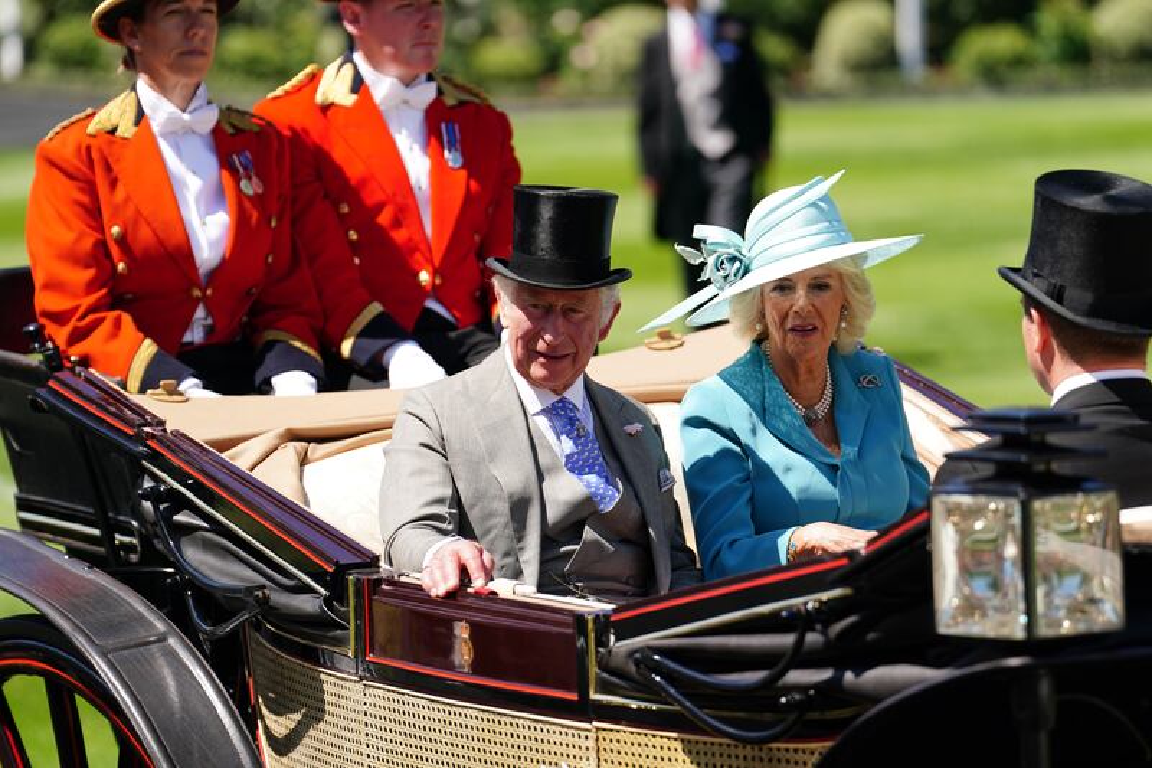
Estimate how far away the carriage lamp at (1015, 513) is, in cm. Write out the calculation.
Endpoints: (1027, 408), (1027, 640)
Actual span ≈ 27.5 cm
Span in pixels = 640 - 408 = 232 px
Focal length ≈ 3920 px
Distance = focal length × actual span / span in pixels = 3920 × 27.5 / 232 = 464.7 cm
